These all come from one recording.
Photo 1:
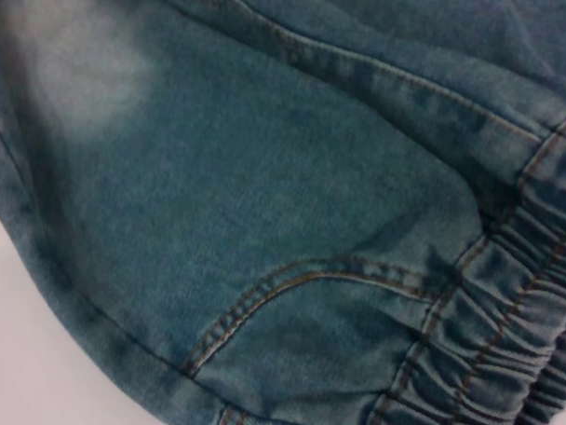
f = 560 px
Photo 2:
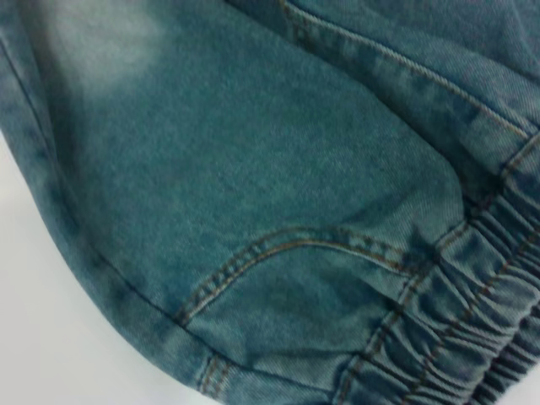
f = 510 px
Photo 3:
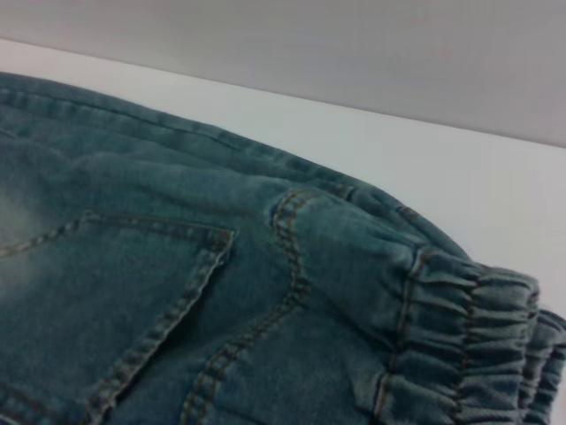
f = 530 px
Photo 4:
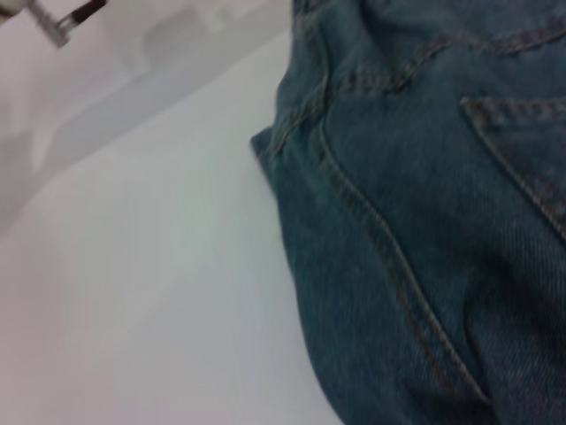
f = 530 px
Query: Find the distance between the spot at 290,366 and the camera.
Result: ~24.2cm
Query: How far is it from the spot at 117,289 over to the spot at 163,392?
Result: ~7.5cm
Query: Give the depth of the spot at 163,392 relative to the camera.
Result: ~25.9cm
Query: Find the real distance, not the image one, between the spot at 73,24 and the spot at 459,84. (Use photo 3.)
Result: ~28.8cm
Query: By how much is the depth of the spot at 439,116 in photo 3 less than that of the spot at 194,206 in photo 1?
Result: 5.3cm
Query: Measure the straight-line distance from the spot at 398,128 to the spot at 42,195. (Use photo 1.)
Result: ~24.9cm
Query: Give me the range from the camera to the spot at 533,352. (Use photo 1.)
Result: ~28.4cm
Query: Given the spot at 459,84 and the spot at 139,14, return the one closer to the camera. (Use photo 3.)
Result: the spot at 459,84
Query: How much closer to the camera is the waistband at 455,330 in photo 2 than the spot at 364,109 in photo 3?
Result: 4.6cm
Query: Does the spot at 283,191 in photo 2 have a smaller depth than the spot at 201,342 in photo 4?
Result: no
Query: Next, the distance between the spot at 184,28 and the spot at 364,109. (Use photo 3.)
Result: ~13.0cm
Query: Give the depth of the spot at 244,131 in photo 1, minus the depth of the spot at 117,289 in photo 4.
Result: 6.0cm
